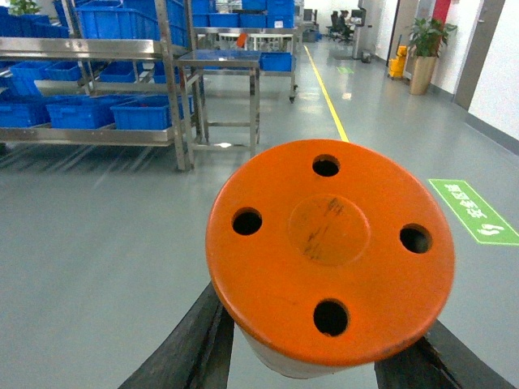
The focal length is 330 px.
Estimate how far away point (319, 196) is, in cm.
6.6
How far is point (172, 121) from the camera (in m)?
2.241
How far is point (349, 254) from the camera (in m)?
0.064
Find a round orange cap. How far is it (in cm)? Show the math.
Position in the image: (328, 250)
Opposite edges: (217, 197), (441, 309)
Apparent size = √((441 - 217)² + (309 - 197)²) = 250 px
True size ≈ 4.9 cm
Distance = focal length · true size / apparent size = 330 · 4.9 / 250 = 6.5 cm
